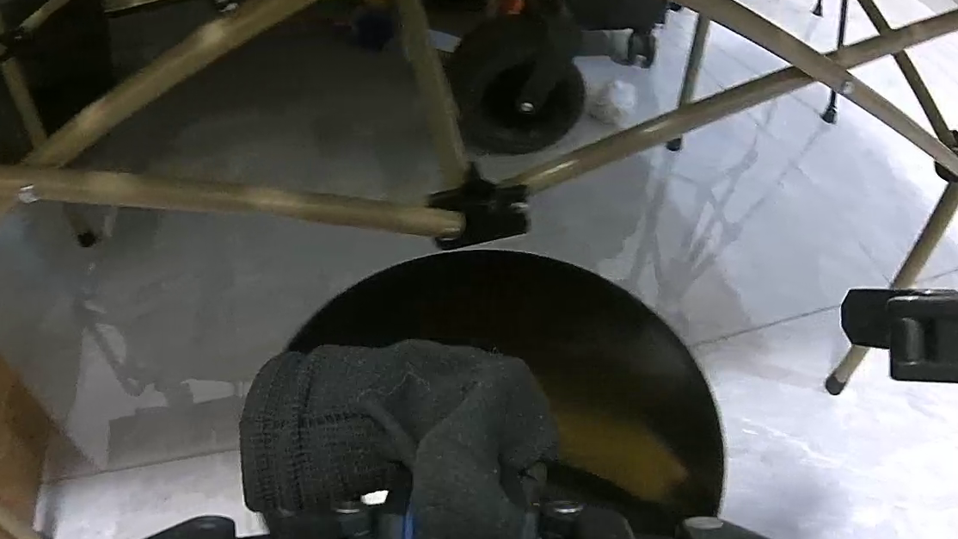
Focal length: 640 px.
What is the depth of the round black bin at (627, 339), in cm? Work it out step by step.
Real size ≈ 19.1 cm
Edge pixels: (364, 279), (720, 428)
Size in pixels = √((720 - 364)² + (428 - 279)²) = 386 px
Depth = focal length × real size / size in pixels = 640 × 19.1 / 386 = 31.7 cm
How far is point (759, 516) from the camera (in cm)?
52.4
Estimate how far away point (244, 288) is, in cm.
68.9
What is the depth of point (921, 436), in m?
0.566
